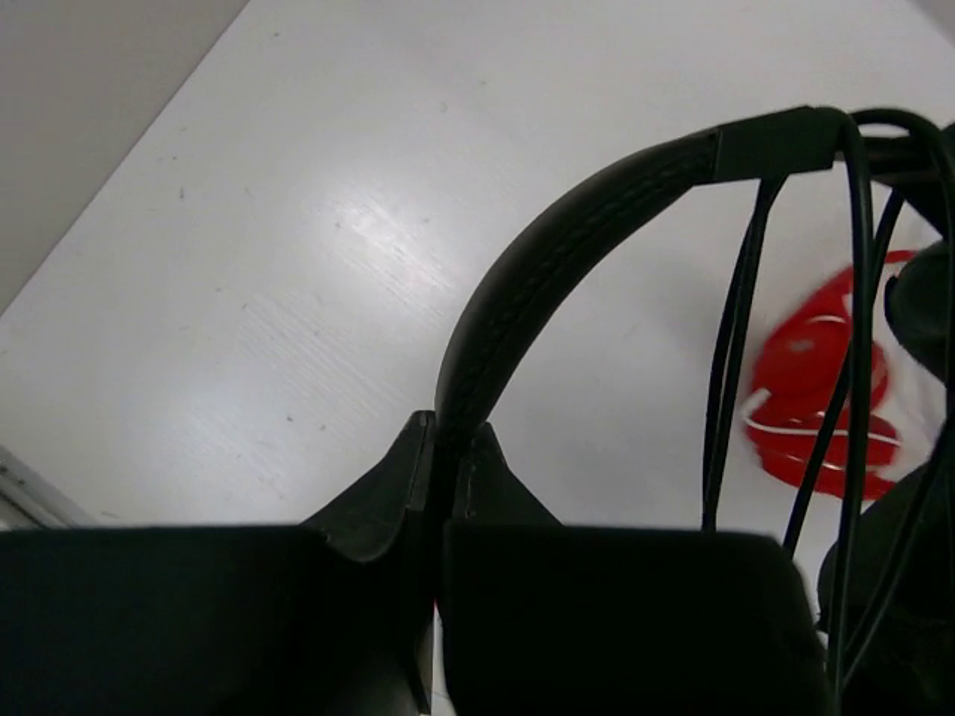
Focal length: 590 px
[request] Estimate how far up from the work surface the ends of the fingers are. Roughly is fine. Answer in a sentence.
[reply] The tips are 293 mm up.
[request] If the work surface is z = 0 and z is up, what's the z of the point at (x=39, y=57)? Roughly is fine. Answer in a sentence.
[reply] Its height is 103 mm.
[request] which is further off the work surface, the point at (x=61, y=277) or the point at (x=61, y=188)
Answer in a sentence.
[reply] It's the point at (x=61, y=188).
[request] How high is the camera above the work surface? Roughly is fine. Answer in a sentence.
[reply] The camera is at 440 mm.
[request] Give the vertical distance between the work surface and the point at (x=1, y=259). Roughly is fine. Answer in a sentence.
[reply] It's 34 mm up.
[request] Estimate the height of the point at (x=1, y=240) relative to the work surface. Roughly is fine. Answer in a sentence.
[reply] It's 45 mm up.
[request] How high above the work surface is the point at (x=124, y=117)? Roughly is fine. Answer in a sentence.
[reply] Its height is 23 mm.
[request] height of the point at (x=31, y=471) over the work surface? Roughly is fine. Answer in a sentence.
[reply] It's 0 mm up.
